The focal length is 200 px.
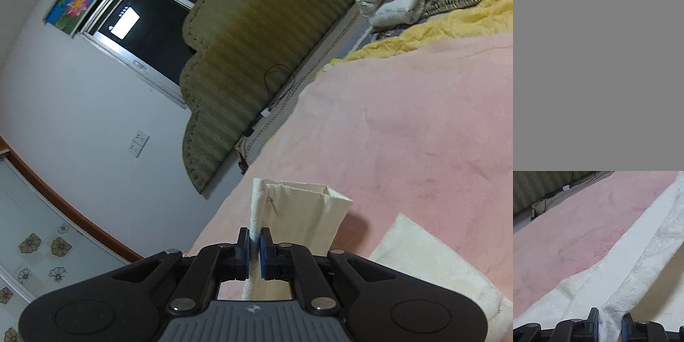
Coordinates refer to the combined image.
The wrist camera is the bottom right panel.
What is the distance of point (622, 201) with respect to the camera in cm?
51.4

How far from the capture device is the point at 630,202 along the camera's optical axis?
483 mm

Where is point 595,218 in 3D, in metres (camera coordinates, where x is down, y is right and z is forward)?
(-0.088, -0.008, 0.464)

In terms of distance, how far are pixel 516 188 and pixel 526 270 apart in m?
1.209

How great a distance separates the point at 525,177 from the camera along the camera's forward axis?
53.89 inches

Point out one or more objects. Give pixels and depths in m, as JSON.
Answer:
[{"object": "pink bedspread", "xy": [529, 257], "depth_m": 0.436}]

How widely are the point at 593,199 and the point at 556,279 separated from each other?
36.9 centimetres

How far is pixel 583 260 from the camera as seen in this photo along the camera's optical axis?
0.330 meters

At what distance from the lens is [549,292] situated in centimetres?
28.2

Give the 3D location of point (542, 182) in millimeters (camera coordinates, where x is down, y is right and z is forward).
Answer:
(-573, -435, 1439)

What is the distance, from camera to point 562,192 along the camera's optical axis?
144.4cm

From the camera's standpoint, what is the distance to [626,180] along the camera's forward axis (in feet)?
2.320

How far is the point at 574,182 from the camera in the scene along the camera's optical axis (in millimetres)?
1553

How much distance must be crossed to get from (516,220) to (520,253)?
43.14 inches
